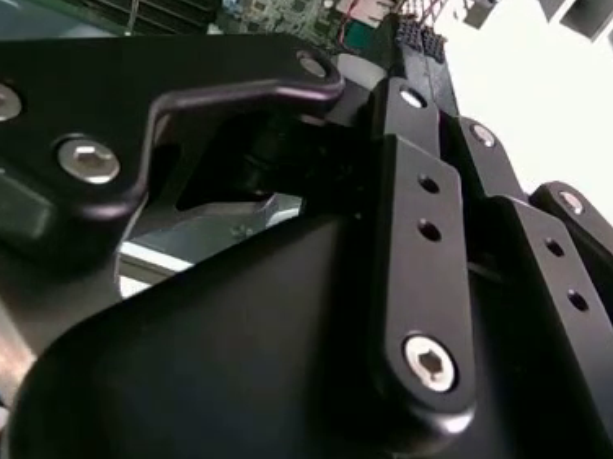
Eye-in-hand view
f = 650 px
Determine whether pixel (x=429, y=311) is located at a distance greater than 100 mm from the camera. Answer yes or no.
No.

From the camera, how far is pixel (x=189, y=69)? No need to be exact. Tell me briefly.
99 mm.

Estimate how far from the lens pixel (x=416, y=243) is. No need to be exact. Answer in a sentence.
Pixel (x=416, y=243) sits about 87 mm away.

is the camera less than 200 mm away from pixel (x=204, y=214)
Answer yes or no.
Yes.

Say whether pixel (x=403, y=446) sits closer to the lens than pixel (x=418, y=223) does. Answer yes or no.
Yes.

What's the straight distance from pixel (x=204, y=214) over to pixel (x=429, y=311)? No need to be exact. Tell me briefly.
Roughly 48 mm.

